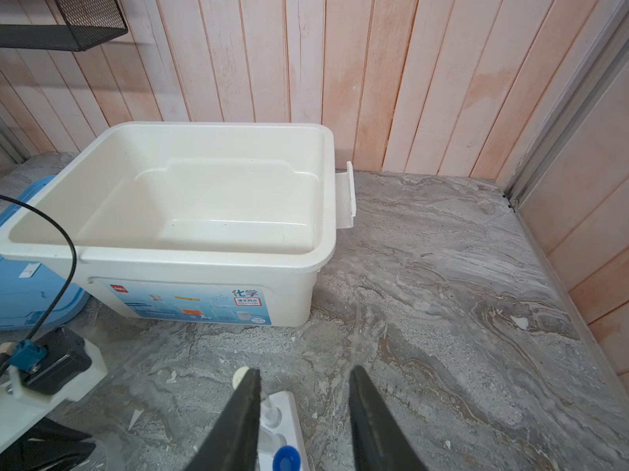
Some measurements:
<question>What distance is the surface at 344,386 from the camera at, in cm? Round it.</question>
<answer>32 cm</answer>
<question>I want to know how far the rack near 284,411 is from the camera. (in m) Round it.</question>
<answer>0.26 m</answer>
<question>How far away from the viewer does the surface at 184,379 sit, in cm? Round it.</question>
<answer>32 cm</answer>
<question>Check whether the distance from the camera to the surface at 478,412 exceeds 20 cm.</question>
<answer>yes</answer>
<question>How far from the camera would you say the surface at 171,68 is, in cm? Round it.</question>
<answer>49 cm</answer>
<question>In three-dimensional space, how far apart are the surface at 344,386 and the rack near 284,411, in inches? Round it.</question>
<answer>4 in</answer>
